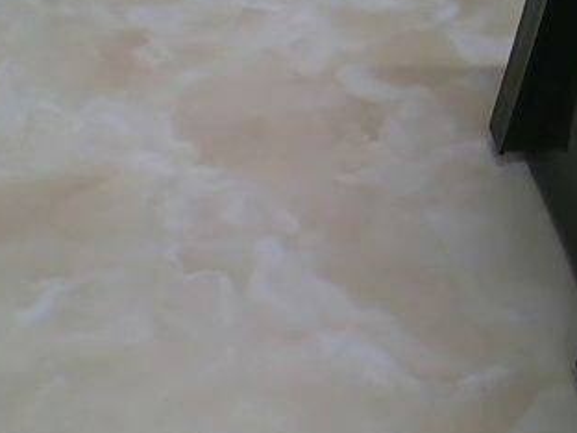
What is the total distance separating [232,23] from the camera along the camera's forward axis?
0.290 meters

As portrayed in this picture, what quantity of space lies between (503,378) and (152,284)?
96 millimetres

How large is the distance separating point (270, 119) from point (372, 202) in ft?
0.166

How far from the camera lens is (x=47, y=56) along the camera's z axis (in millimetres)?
274

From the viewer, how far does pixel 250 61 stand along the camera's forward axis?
0.272 m

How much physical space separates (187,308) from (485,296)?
81mm

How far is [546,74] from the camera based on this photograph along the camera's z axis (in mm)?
217

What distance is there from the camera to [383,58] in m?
0.275

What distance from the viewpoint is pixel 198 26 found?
0.289m

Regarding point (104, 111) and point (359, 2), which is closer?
point (104, 111)

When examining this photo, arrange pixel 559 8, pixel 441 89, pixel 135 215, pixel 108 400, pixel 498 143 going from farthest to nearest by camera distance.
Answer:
pixel 441 89, pixel 498 143, pixel 135 215, pixel 559 8, pixel 108 400

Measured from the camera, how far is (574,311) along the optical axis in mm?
196

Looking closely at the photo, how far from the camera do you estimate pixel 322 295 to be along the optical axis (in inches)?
7.86

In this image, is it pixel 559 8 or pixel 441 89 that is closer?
pixel 559 8

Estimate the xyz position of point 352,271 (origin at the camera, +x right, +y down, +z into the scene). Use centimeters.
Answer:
(1.8, 1.5, 20.5)

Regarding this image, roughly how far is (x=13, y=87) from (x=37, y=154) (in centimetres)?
3.9

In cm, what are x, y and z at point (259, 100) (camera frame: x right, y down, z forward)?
(-1.0, -4.1, 25.7)

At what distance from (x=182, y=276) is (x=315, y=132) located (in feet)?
0.239

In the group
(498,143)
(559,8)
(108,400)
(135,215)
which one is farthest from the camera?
(498,143)

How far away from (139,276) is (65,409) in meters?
0.043

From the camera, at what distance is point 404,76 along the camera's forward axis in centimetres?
26.8

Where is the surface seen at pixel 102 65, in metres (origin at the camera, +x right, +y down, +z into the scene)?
(-0.069, -0.056, 0.270)

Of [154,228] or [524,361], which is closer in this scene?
[524,361]
